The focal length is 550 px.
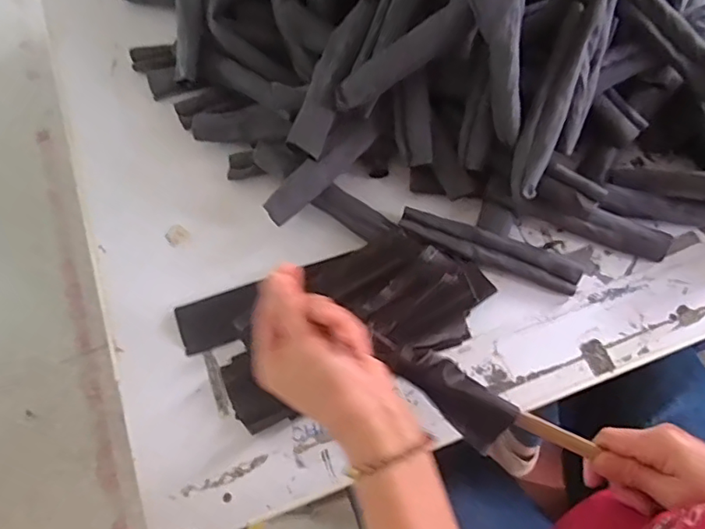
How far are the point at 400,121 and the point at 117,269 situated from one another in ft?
1.098

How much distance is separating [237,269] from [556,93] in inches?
13.97

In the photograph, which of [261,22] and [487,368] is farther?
[261,22]

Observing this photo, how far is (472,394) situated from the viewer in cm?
41.5

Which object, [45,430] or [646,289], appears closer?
[646,289]

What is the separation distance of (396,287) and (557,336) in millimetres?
166

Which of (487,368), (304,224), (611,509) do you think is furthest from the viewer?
(304,224)

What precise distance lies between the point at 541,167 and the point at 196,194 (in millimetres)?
368

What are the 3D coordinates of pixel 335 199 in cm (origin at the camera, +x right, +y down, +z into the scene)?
(-1.8, -6.8, 57.8)

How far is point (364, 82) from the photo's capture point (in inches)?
21.41

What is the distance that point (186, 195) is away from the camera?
618 mm

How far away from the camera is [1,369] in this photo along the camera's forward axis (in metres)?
1.374

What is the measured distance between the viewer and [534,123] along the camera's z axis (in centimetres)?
50.7

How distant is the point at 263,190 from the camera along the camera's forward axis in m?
0.597

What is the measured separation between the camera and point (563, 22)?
1.706 ft

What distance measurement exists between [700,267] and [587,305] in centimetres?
12.5

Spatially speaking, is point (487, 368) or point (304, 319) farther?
point (487, 368)

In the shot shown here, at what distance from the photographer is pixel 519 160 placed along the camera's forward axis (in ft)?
1.708

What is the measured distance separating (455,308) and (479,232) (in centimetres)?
8.2

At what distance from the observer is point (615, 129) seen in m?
0.562

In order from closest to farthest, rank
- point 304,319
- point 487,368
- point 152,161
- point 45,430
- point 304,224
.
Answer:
point 304,319
point 487,368
point 304,224
point 152,161
point 45,430

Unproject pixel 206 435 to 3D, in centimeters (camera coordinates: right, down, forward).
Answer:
(-13.5, 15.9, 50.8)

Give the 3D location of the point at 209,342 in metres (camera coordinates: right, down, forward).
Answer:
(-0.140, 0.076, 0.540)
